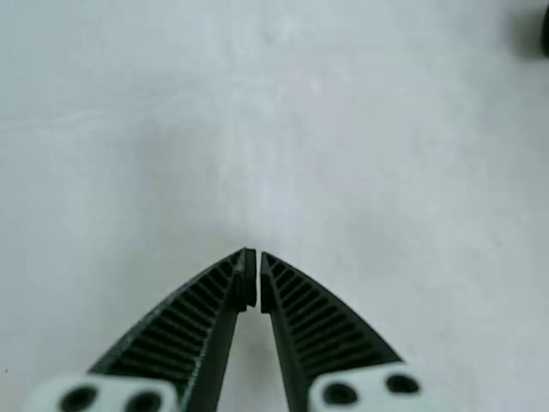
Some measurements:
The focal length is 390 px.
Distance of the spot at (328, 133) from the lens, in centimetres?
15.3 cm.
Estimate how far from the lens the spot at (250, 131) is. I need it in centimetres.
16.5 cm.
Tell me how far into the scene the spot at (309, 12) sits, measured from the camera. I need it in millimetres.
166 mm.
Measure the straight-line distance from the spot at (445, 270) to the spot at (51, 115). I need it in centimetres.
20.4 cm.
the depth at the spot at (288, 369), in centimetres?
8.7 cm.
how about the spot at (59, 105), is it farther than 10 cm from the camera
Yes.
